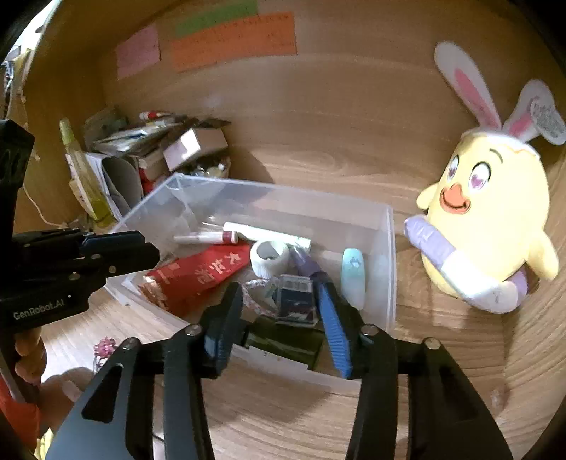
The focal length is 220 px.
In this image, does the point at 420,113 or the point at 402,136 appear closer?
the point at 420,113

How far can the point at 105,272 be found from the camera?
10.1 centimetres

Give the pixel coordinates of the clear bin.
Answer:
(389, 269)

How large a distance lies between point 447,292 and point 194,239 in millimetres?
288

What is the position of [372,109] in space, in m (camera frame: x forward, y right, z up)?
(0.216, 0.113, 0.152)

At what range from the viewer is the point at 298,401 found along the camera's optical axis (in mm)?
135

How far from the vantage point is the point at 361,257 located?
0.22m

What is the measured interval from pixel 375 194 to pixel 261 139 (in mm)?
185

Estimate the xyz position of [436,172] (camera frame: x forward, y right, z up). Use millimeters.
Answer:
(228, 210, 84)

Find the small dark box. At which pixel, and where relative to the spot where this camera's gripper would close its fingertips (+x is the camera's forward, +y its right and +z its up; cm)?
[296,299], offset (2.5, 1.2, -1.0)

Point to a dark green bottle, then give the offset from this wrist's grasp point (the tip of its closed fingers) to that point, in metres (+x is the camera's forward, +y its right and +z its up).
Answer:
(283, 341), offset (0.008, 0.002, -0.037)

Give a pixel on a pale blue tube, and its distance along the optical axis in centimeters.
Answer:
[353,278], 20.1 centimeters

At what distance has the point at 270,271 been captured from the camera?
0.21 m

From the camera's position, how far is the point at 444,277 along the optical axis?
13.6cm

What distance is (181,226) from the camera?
27.3cm

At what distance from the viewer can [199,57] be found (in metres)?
0.23

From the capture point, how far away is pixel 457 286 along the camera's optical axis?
124 mm

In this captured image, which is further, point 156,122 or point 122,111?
point 122,111

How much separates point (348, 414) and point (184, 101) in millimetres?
454

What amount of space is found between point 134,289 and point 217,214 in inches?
5.51

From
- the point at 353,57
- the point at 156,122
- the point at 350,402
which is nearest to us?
the point at 350,402
